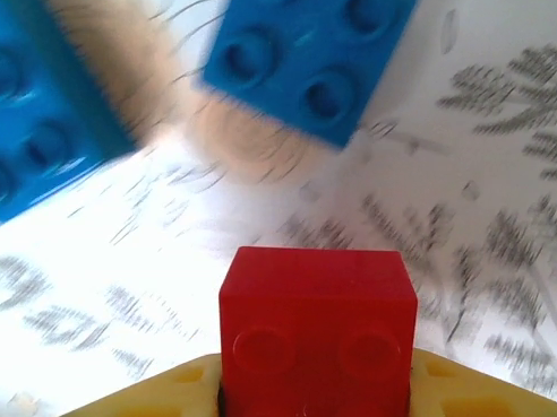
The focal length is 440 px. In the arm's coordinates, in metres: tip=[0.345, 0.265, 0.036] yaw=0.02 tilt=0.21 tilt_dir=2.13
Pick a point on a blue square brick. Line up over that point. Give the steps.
Blue square brick: at (310, 31)
Spot straight below the gripper: (311, 374)
Offset right in the picture ≈ 0.000 m
Offset up in the picture ≈ 0.068 m
Picture right, in the arm's axes = (cos(yaw), sin(yaw)) = (cos(0.02), sin(0.02)) = (1.000, 0.020)
Picture up, in the arm's axes = (-sin(yaw), cos(yaw)) = (-0.020, 1.000)
Move = offset right × picture right + offset up × picture up = 0.000 × (1.000, 0.020) + 0.068 × (-0.020, 1.000) = (-0.001, 0.068) m
Target = tip + move = (0.345, 0.265) + (-0.001, 0.068) = (0.344, 0.333) m
Distance to move = √((-0.001)² + 0.068²) = 0.068 m
Lined up before the move (within 0.02 m)? 0.068 ≥ 0.02, so no
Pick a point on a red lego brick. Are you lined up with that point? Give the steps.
Red lego brick: at (318, 322)
Spot straight below the gripper: (311, 374)
Offset right in the picture ≈ 0.002 m
Offset up in the picture ≈ 0.020 m
Picture right, in the arm's axes = (cos(yaw), sin(yaw)) = (cos(0.02), sin(0.02)) = (1.000, 0.020)
Picture up, in the arm's axes = (-sin(yaw), cos(yaw)) = (-0.020, 1.000)
Move = offset right × picture right + offset up × picture up = 0.002 × (1.000, 0.020) + 0.020 × (-0.020, 1.000) = (0.002, 0.020) m
Target = tip + move = (0.345, 0.265) + (0.002, 0.020) = (0.347, 0.285) m
Distance to move = √(0.002² + 0.020²) = 0.02010 m
Lined up (within 0.02 m)? 0.02010 ≥ 0.02, so no
